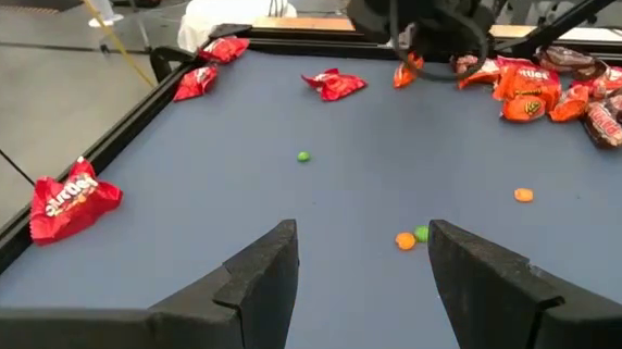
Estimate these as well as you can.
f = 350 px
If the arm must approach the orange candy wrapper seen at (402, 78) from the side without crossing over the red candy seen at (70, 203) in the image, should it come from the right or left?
Right.
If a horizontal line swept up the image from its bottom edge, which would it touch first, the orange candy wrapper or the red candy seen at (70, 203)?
The red candy.
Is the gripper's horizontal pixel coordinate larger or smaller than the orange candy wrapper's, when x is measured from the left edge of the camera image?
Smaller.
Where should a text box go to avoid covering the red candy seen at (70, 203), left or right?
Right.
